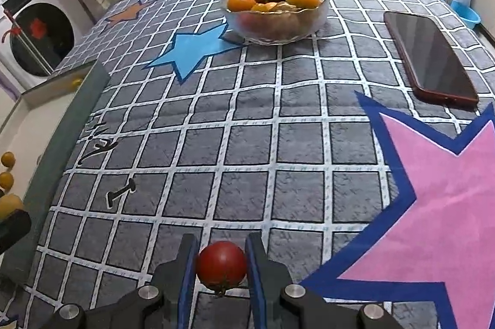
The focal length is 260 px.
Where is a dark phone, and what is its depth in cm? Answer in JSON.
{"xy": [422, 45], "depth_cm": 19.1}
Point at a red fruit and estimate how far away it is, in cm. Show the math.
Position in the image: (222, 265)
Opposite edges: (204, 248), (239, 283)
Span in the image = √((239 − 204)² + (283 − 248)²) = 49 px
Real span ≈ 2.1 cm
Depth = focal length × real span ÷ span in the image = 260 × 2.1 ÷ 49 = 11.1 cm
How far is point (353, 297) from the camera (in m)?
0.121
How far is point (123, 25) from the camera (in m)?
0.454
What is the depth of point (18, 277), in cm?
17.8
